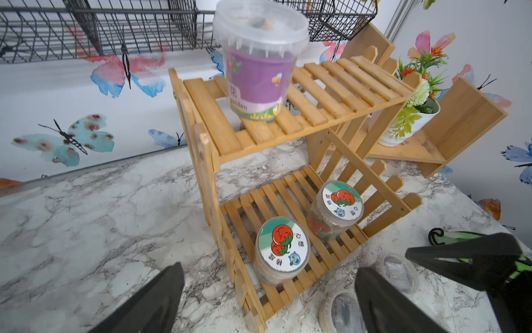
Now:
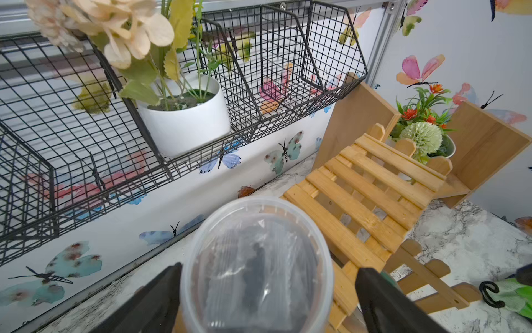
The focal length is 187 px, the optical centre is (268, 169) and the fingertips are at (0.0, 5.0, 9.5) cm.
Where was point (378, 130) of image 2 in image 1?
[372, 51]
